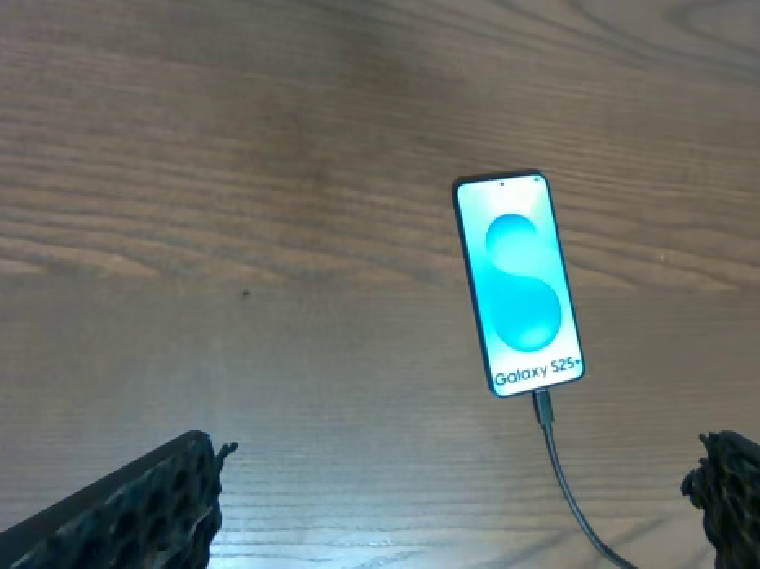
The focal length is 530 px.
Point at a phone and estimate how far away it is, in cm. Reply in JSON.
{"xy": [504, 201], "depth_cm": 39.1}
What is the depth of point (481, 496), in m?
0.369
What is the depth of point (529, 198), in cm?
39.7
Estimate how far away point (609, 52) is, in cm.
44.5
